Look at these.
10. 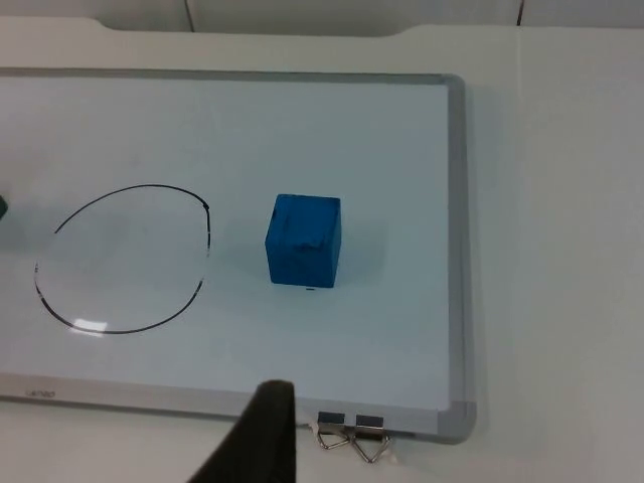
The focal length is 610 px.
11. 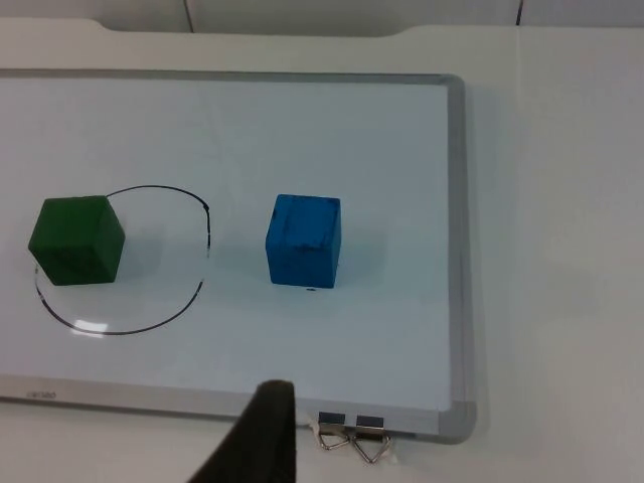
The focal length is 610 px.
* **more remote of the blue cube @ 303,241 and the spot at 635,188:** the spot at 635,188
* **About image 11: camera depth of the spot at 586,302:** 44.6 centimetres
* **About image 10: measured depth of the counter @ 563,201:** 51.1 centimetres
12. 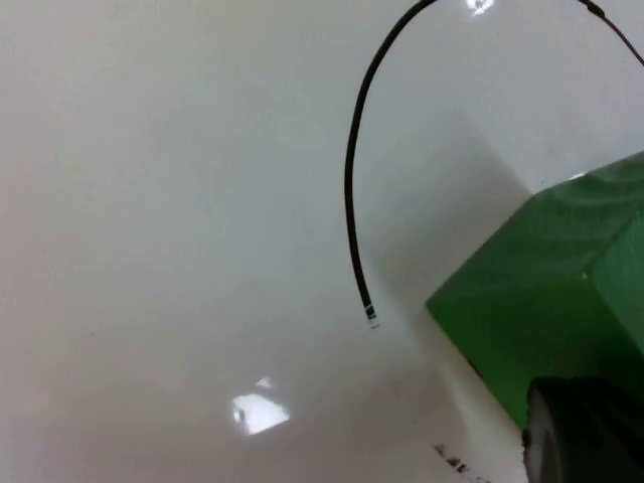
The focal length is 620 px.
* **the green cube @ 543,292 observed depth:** 11.3 centimetres
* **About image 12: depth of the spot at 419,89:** 16.6 centimetres
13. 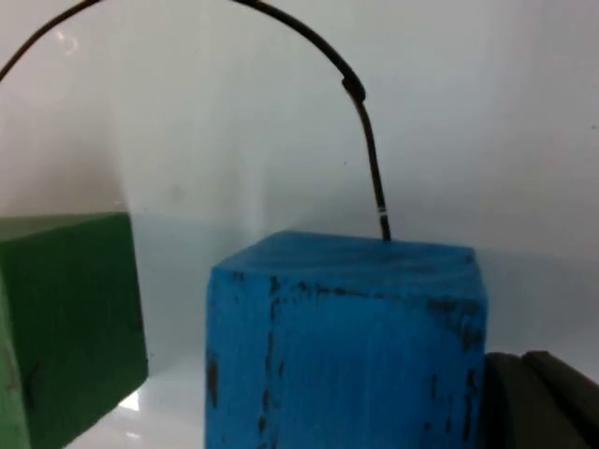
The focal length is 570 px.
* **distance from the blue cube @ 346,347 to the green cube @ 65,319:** 6.9 centimetres
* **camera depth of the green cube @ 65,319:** 13.1 centimetres
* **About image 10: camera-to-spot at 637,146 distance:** 54.7 centimetres
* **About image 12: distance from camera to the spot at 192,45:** 14.5 centimetres
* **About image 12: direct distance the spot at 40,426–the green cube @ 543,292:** 9.7 centimetres
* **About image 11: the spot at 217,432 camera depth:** 40.2 centimetres
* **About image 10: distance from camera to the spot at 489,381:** 41.1 centimetres
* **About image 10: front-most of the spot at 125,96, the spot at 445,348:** the spot at 445,348
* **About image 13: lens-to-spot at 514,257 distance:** 13.6 centimetres
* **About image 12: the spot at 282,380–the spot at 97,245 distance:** 4.8 centimetres
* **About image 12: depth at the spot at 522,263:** 12.8 centimetres
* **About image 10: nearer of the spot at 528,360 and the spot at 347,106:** the spot at 528,360
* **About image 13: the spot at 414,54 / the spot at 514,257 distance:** 5.4 centimetres
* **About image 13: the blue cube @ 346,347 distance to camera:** 9.9 centimetres
